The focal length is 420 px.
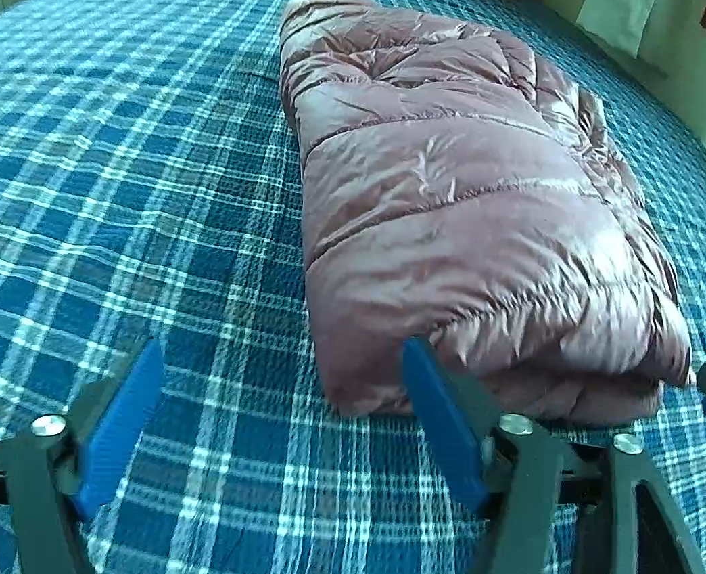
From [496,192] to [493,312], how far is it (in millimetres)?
62

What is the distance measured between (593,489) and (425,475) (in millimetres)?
126

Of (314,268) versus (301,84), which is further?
(301,84)

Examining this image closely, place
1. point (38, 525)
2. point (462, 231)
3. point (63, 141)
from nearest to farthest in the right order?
1. point (38, 525)
2. point (462, 231)
3. point (63, 141)

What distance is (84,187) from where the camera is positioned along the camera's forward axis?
22.7cm

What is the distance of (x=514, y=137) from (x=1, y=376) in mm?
300

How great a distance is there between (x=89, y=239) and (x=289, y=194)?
132 mm

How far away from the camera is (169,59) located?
34.6 centimetres

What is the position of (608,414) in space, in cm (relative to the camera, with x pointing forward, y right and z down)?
(20.3, 15.0, 7.6)

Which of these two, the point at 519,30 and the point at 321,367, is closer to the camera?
the point at 321,367

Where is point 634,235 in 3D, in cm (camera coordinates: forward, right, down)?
(20.1, 16.4, -2.4)

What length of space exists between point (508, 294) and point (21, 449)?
0.152 metres

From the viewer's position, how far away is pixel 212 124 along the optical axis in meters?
0.296

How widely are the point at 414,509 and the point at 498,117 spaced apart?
218 millimetres

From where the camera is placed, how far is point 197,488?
155mm

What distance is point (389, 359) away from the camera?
6.15 inches

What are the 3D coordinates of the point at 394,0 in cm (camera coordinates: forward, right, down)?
(68.4, 10.4, -55.1)

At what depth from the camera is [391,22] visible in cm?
28.9

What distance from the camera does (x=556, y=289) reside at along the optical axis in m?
0.151

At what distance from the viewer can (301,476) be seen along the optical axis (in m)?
0.172

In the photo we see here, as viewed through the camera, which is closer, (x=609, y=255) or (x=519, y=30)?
(x=609, y=255)

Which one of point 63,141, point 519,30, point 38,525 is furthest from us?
point 519,30

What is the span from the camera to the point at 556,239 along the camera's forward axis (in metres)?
0.164
